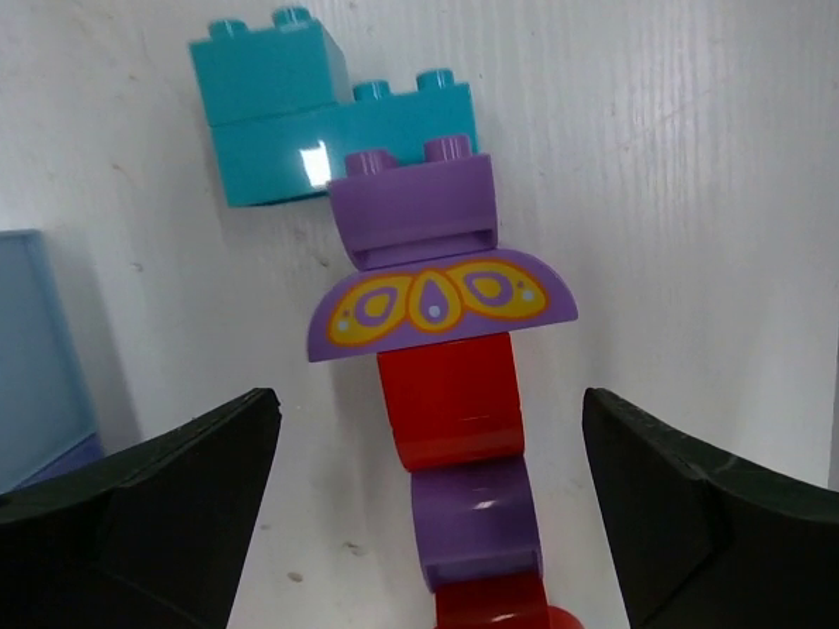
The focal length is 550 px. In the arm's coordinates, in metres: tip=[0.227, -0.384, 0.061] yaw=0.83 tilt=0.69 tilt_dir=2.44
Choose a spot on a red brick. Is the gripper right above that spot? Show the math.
Red brick: pixel (451, 404)
Spot straight below the gripper: (426, 400)
Offset right in the picture ~ 0.007 m
Offset up in the picture ~ 0.004 m
Picture right, in the arm's axes = (cos(yaw), sin(yaw)) = (cos(0.83), sin(0.83)) = (0.675, 0.738)
Picture up, in the arm's axes = (-sin(yaw), cos(yaw)) = (-0.738, 0.675)
Move = offset right * picture right + offset up * picture up = 0.007 * (0.675, 0.738) + 0.004 * (-0.738, 0.675) = (0.002, 0.008) m
New position = tip + move = (0.227, -0.384) + (0.002, 0.008) = (0.229, -0.376) m
Length of the move = sqrt(0.002**2 + 0.008**2) = 0.008 m
Lined up (within 0.02 m)? 0.008 < 0.02, so yes
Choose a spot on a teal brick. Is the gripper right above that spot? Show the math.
Teal brick: pixel (332, 114)
Spot straight below the gripper: (426, 400)
Offset right in the picture ~ -0.022 m
Offset up in the picture ~ 0.072 m
Picture right, in the arm's axes = (cos(yaw), sin(yaw)) = (cos(0.83), sin(0.83)) = (0.675, 0.738)
Picture up, in the arm's axes = (-sin(yaw), cos(yaw)) = (-0.738, 0.675)
Move = offset right * picture right + offset up * picture up = -0.022 * (0.675, 0.738) + 0.072 * (-0.738, 0.675) = (-0.068, 0.032) m
New position = tip + move = (0.227, -0.384) + (-0.068, 0.032) = (0.159, -0.352) m
Length of the move = sqrt((-0.068)**2 + 0.032**2) = 0.075 m
Lined up (within 0.02 m)? 0.075 >= 0.02, so no
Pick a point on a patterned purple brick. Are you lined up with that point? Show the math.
Patterned purple brick: pixel (432, 267)
Spot straight below the gripper: (426, 400)
Offset right in the picture ~ 0.004 m
Offset up in the picture ~ 0.037 m
Picture right, in the arm's axes = (cos(yaw), sin(yaw)) = (cos(0.83), sin(0.83)) = (0.675, 0.738)
Picture up, in the arm's axes = (-sin(yaw), cos(yaw)) = (-0.738, 0.675)
Move = offset right * picture right + offset up * picture up = 0.004 * (0.675, 0.738) + 0.037 * (-0.738, 0.675) = (-0.025, 0.028) m
New position = tip + move = (0.227, -0.384) + (-0.025, 0.028) = (0.202, -0.356) m
Length of the move = sqrt((-0.025)**2 + 0.028**2) = 0.038 m
Lined up (within 0.02 m)? 0.038 >= 0.02, so no
